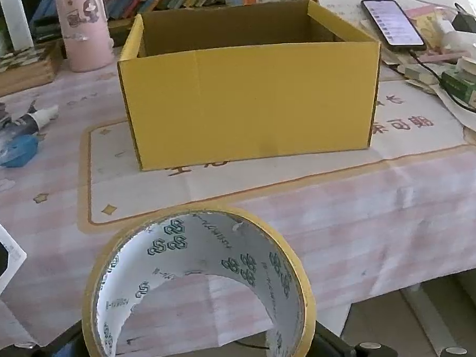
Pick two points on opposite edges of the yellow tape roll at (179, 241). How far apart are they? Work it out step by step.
Real size ≈ 6.9 cm
Edges: (82, 316), (314, 324)
Size in pixels = √((314 - 82)² + (324 - 316)²) = 232 px
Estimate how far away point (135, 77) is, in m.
0.32
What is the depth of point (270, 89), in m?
0.33
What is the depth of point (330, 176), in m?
0.36
